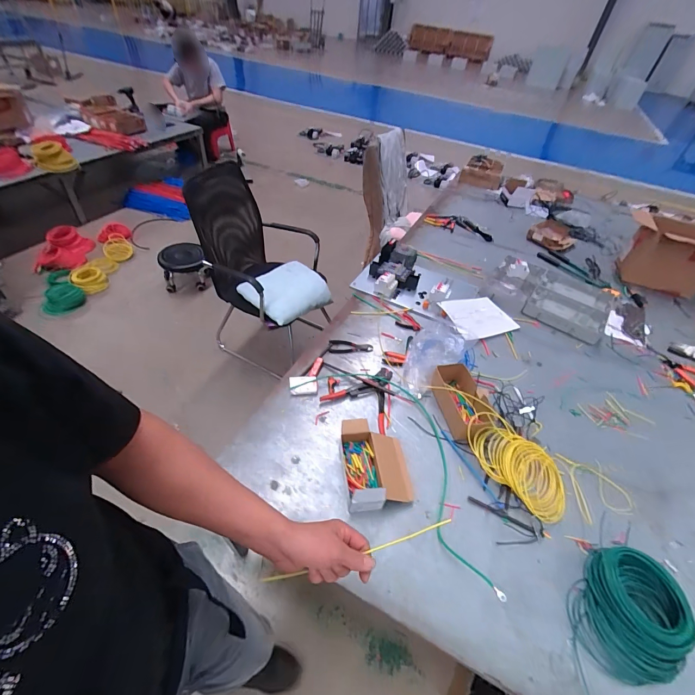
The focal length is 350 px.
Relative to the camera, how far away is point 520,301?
4.803 feet

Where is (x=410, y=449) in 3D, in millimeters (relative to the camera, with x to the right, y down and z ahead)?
(184, 297, 1005)

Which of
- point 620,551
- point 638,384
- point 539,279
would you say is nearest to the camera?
point 620,551

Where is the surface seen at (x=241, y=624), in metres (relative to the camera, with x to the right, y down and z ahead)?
(-0.180, 0.467, 0.583)

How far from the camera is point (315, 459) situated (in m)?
0.95

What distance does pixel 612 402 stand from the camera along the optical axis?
1143 millimetres

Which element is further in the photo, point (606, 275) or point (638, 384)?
point (606, 275)

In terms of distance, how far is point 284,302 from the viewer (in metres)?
1.63

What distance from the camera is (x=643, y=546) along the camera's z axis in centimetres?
85.1

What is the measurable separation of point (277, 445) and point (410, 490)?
1.231 ft

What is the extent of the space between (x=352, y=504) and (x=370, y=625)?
2.262 ft

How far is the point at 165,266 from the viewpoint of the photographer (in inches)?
84.93

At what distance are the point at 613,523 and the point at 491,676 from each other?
19.19 inches

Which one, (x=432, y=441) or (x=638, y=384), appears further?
(x=638, y=384)

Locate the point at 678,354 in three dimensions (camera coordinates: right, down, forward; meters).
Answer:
(1.306, 0.027, 1.363)

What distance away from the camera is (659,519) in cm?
91.4

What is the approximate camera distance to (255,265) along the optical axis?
1863 millimetres

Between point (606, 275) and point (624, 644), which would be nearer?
point (624, 644)

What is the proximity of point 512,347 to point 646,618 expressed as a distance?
82.2 centimetres

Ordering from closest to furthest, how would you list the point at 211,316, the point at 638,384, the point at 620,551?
the point at 620,551 < the point at 638,384 < the point at 211,316

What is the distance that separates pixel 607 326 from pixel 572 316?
0.465ft

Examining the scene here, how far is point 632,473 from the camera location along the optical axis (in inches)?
39.41

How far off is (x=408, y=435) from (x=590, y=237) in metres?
1.75
